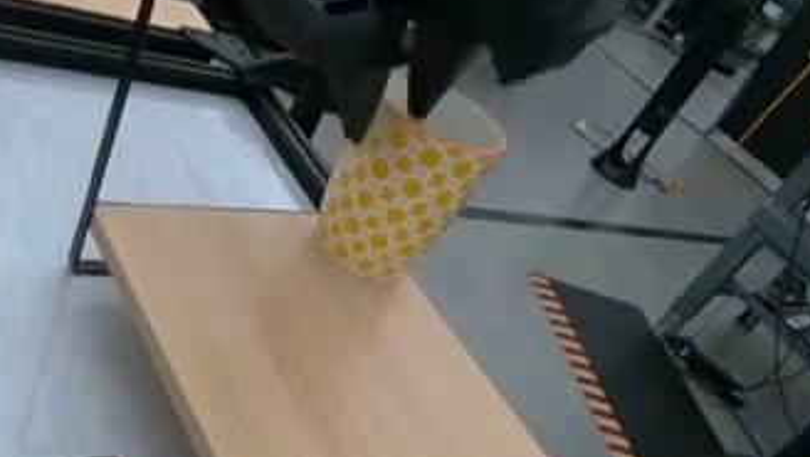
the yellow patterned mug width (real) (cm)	7.3
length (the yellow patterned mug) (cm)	12.6
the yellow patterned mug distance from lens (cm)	43.6
